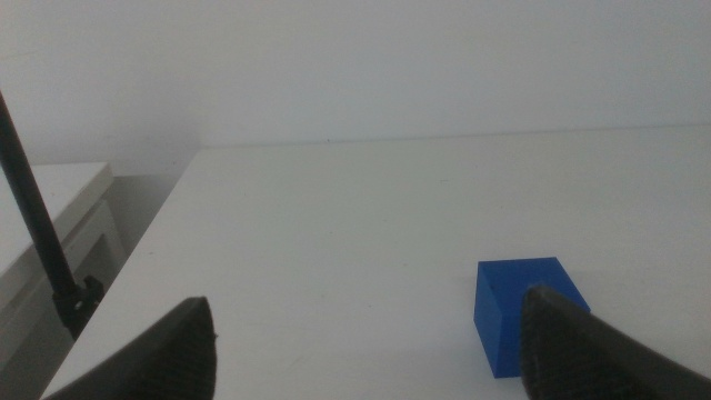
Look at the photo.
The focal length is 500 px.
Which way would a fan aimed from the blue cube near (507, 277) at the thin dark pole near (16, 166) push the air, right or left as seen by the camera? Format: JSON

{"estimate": "left"}

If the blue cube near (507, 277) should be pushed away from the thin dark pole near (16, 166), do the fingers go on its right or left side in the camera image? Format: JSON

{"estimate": "left"}

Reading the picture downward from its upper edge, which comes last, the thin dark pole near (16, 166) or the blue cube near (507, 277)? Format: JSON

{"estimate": "the blue cube"}

